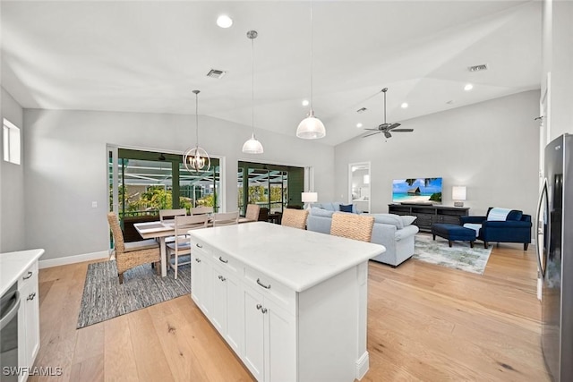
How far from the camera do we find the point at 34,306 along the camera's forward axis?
1692 millimetres

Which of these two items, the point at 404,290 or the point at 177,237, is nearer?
the point at 404,290

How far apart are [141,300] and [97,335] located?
0.64m

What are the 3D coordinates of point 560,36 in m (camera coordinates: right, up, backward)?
(2.66, 1.50, -2.15)

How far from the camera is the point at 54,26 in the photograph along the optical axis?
6.38 ft

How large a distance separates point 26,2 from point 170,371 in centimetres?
303

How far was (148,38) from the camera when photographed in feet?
7.41

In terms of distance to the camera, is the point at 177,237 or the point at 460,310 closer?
the point at 460,310

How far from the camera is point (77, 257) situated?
401 centimetres

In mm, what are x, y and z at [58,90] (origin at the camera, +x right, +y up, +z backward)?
(-3220, 1417, -3125)

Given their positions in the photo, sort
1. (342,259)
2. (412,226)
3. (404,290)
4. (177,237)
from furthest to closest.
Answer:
(412,226) > (177,237) > (404,290) > (342,259)

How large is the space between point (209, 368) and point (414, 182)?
23.7 feet

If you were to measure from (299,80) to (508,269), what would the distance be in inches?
184

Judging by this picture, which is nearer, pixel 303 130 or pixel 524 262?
pixel 303 130

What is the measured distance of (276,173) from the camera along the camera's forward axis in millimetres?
7605

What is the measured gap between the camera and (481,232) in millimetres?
4898

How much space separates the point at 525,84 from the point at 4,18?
831 cm

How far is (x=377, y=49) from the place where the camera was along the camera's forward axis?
120 inches

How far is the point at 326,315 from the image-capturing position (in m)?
1.33

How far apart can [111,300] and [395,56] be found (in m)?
5.12

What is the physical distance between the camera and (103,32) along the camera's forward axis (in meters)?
2.10

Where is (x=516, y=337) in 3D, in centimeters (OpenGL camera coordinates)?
(209, -134, -202)

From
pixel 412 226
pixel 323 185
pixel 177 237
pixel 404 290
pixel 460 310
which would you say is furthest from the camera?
pixel 323 185
